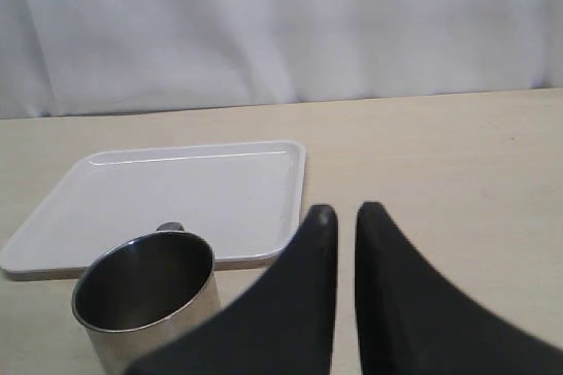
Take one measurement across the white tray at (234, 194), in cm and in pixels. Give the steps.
Real span ≈ 27.4 cm
Edge pixels: (32, 214), (300, 199)
Span in pixels = √((300 - 32)² + (214 - 199)²) = 268 px
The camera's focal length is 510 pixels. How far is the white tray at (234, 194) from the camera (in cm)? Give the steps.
Depth = focal length × real span / span in pixels = 510 × 27.4 / 268 = 52.1 cm
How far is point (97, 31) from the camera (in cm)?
68.8
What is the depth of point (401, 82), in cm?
72.4
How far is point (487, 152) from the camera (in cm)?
58.1
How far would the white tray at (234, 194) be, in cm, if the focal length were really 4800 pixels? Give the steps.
Depth = focal length × real span / span in pixels = 4800 × 27.4 / 268 = 490.7 cm
